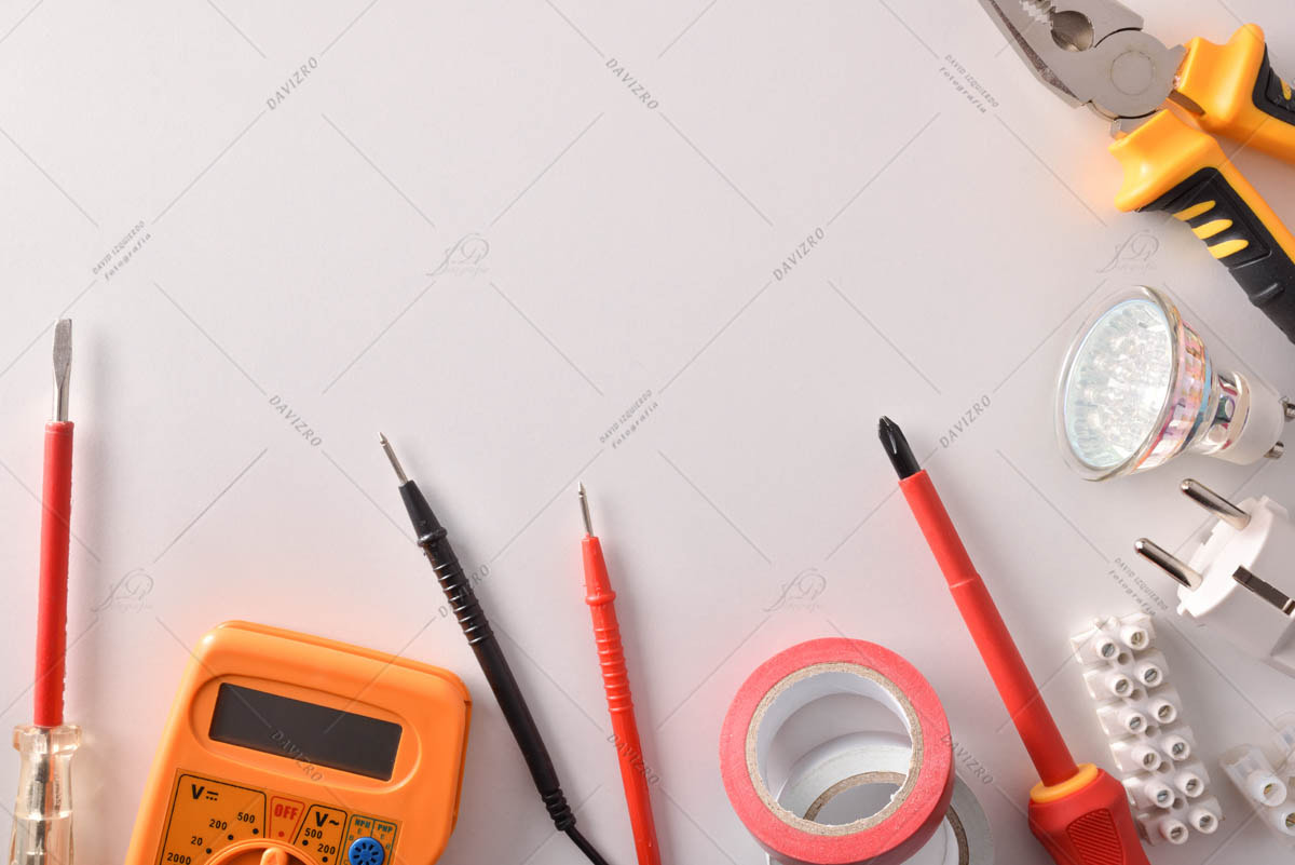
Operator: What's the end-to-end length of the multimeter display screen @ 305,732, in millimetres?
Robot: about 48 mm
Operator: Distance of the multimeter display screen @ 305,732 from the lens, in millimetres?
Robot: about 356 mm
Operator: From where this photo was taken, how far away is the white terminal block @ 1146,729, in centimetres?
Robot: about 36.2 cm
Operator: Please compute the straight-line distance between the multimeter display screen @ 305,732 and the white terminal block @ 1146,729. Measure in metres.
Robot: about 0.220 m
